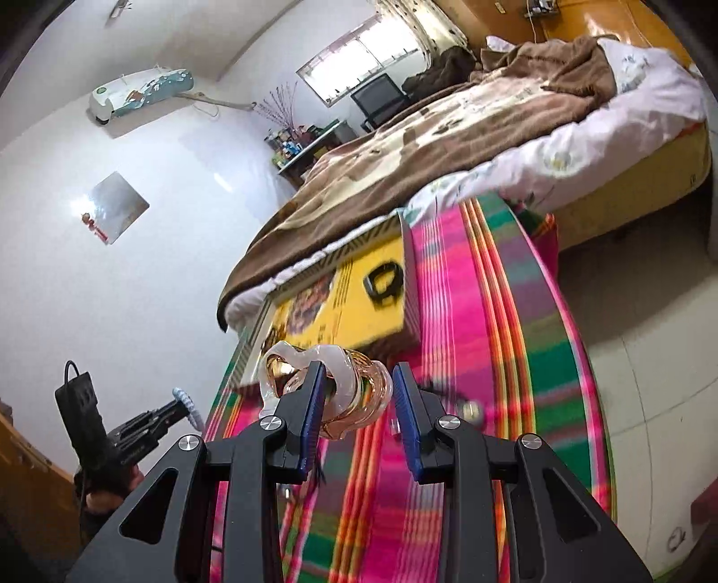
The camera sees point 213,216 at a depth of 5.7 feet.
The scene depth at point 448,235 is 1.1 feet.
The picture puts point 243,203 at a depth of 6.6 feet.
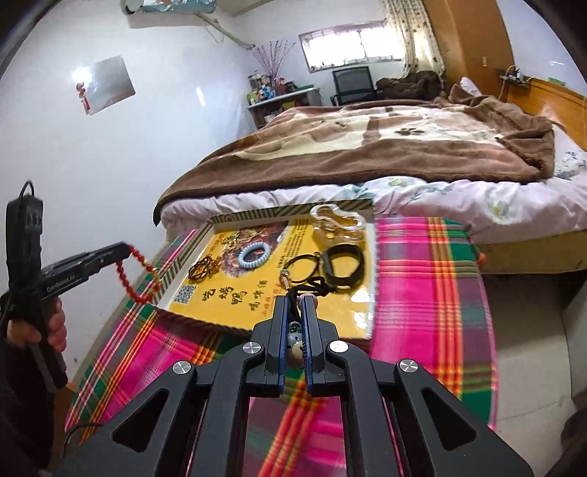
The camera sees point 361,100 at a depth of 6.6 feet.
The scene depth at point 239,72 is 6.5 feet.
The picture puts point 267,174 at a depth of 2.5 feet.
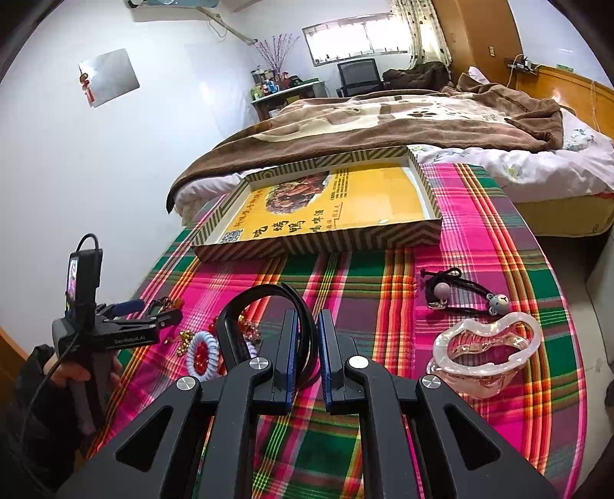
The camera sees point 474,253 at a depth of 0.7 feet.
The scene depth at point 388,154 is 1.2 feet.
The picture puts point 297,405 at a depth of 0.5 feet.
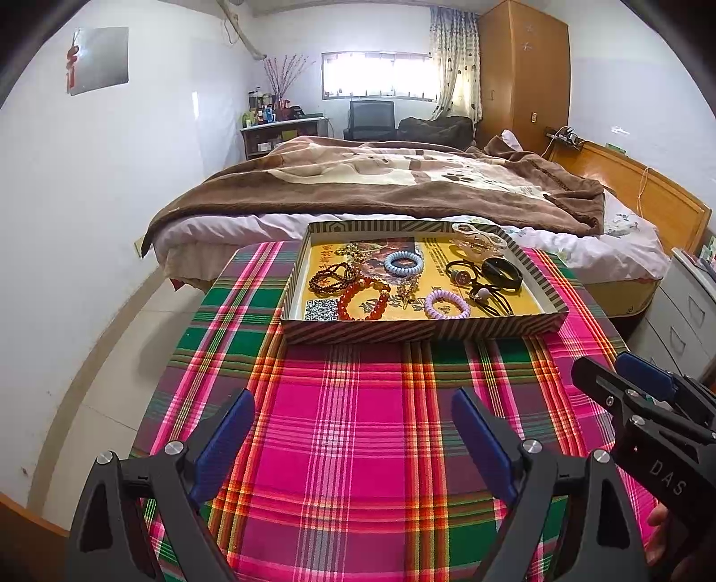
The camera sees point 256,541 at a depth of 0.4 feet.
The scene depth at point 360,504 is 0.5 feet.
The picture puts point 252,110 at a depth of 6.4 feet.
